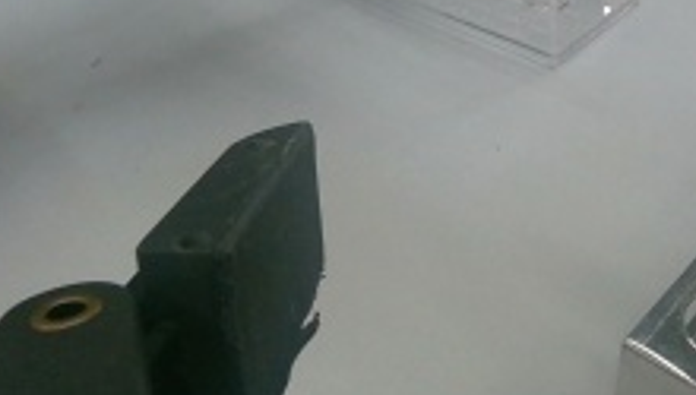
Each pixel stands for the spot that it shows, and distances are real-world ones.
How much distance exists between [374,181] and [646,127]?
12.2 centimetres

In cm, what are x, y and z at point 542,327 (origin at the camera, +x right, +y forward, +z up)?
(6.6, 22.6, -4.4)

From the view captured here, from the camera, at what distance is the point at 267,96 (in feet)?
1.16

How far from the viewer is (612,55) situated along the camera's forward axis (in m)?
0.33

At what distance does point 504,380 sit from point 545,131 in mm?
125

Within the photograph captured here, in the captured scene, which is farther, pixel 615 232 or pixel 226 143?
pixel 226 143

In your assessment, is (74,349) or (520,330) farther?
(520,330)

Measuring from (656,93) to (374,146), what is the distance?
0.13 metres

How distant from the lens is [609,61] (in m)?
0.32

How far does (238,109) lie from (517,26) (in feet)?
0.47

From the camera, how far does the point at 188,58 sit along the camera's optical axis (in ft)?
1.28

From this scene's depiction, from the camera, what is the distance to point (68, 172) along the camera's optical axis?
335mm

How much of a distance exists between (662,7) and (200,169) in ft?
0.83

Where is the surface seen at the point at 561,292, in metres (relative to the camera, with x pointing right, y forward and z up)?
(0.075, 0.234, -0.034)

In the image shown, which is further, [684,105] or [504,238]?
[684,105]

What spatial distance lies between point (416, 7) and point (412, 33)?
26 millimetres

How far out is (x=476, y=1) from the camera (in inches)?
13.69

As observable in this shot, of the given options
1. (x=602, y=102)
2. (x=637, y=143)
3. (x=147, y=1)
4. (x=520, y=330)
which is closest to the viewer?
(x=520, y=330)

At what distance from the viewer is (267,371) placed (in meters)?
0.08

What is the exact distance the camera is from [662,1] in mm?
353

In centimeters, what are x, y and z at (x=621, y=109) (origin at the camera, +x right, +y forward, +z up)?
(12.4, 29.6, 4.0)

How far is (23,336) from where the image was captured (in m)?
0.07

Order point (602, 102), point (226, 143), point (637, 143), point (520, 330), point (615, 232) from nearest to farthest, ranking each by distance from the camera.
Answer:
point (520, 330) < point (615, 232) < point (637, 143) < point (602, 102) < point (226, 143)
